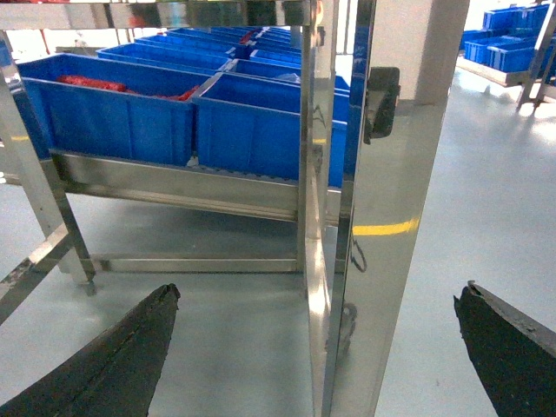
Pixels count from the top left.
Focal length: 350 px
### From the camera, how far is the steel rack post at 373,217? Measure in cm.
Depth: 19.2 cm.

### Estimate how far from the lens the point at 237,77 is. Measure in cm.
Its depth is about 107.8 cm.

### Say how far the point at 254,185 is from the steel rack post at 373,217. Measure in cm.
It comes to 68.5 cm.

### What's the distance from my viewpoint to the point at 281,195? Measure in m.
Depth: 0.878 m.

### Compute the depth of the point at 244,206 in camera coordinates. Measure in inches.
Looks like 35.2 in.

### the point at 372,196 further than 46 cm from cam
No.

